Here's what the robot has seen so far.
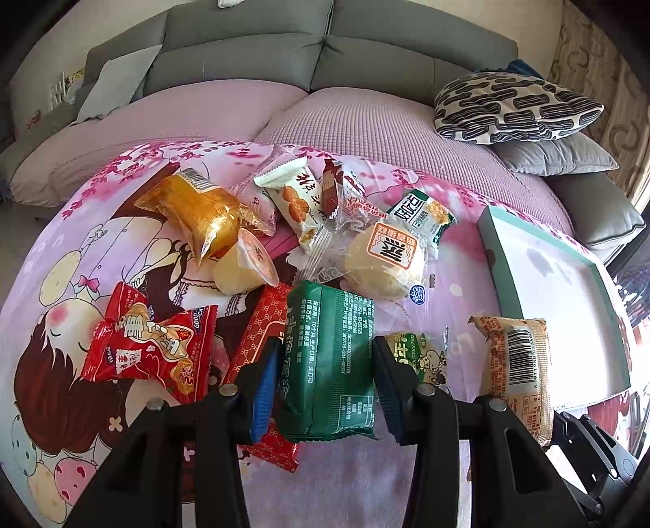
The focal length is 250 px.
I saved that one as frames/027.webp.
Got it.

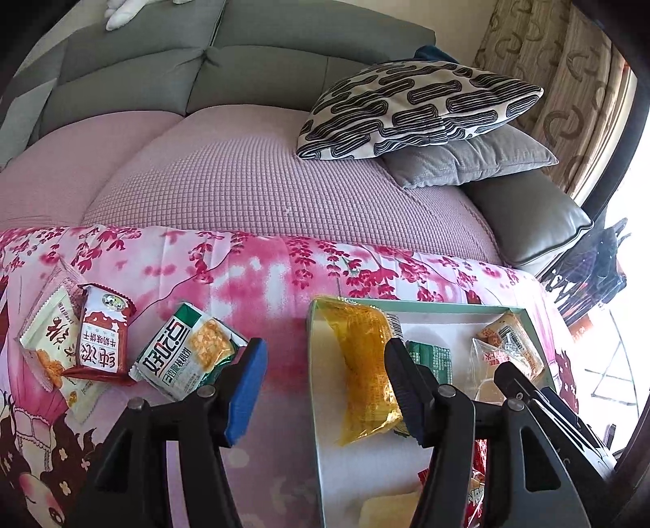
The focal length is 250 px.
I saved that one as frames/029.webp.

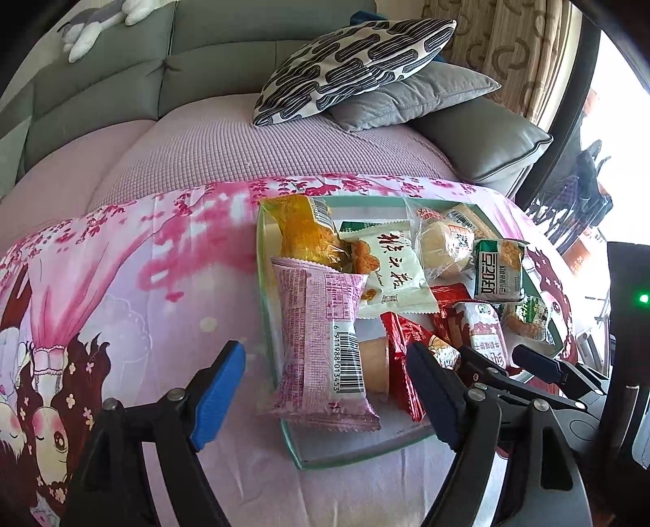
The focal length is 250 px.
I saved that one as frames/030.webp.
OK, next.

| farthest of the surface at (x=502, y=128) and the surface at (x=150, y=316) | the surface at (x=502, y=128) |
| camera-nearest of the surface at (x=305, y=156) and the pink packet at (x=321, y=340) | the pink packet at (x=321, y=340) |
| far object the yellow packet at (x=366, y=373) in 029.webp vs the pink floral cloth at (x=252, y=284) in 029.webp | the pink floral cloth |
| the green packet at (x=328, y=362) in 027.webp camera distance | 10 centimeters |
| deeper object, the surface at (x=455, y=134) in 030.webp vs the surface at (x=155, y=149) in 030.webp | the surface at (x=455, y=134) in 030.webp |
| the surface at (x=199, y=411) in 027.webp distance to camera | 6 centimeters |
